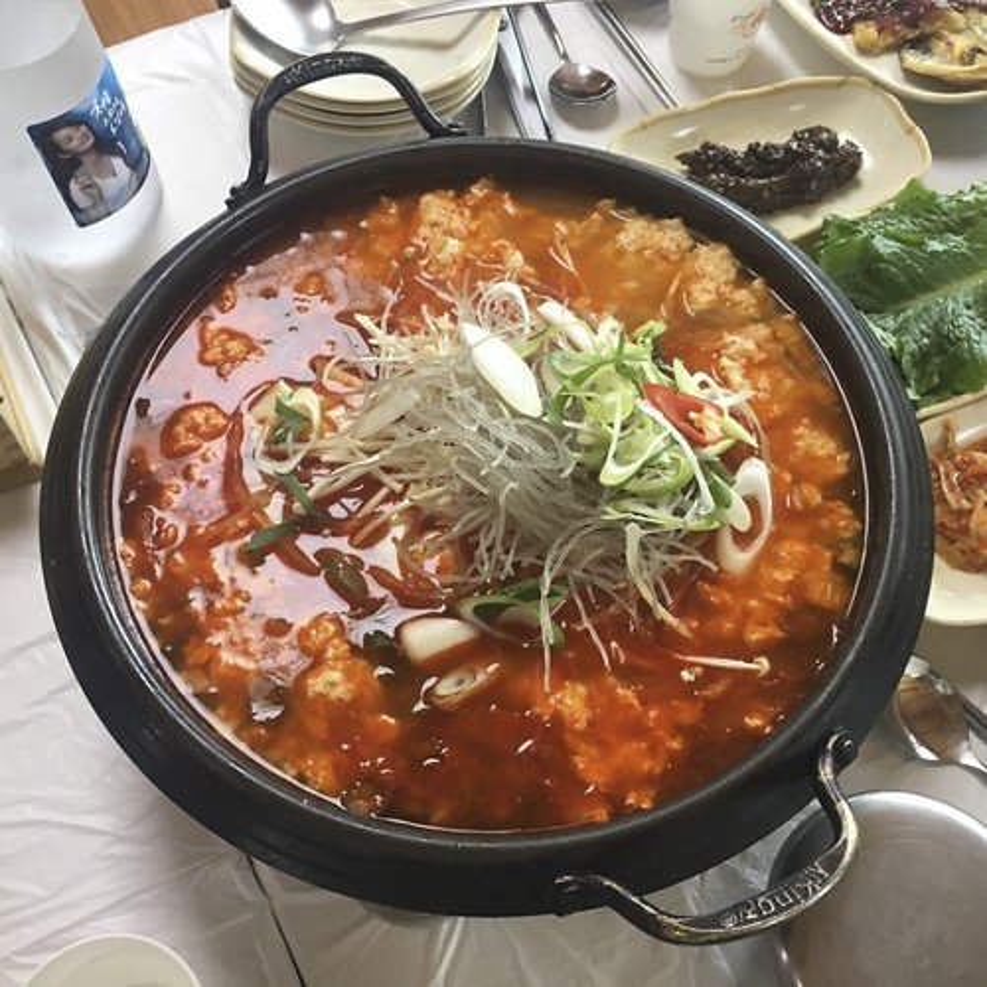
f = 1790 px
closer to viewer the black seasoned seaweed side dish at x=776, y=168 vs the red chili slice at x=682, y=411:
The red chili slice.
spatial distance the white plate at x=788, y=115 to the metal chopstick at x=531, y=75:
13.9 cm.
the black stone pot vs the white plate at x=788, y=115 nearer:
The black stone pot.
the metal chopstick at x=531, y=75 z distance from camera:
96.8 cm.
